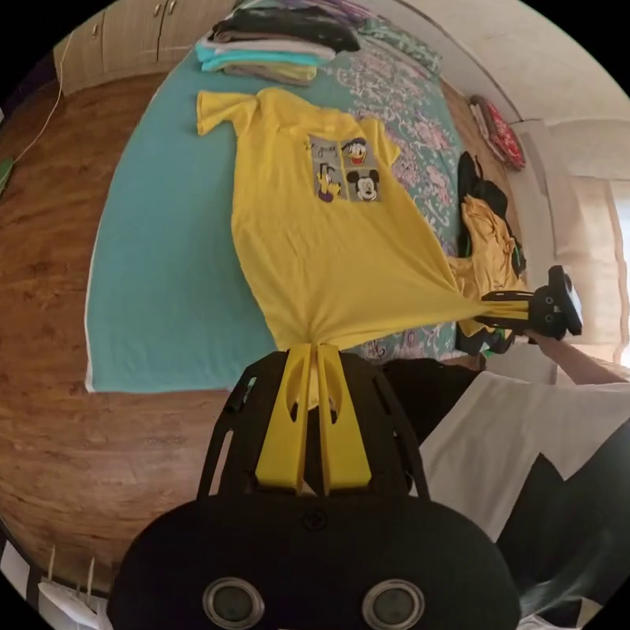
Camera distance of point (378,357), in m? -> 0.516m, roughly.
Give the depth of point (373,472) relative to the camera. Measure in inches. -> It's 2.2in away.
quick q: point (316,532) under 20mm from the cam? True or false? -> False
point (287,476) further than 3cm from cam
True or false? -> True
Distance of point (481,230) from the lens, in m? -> Around 0.746m.
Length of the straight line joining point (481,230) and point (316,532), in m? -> The distance is about 1.070m.
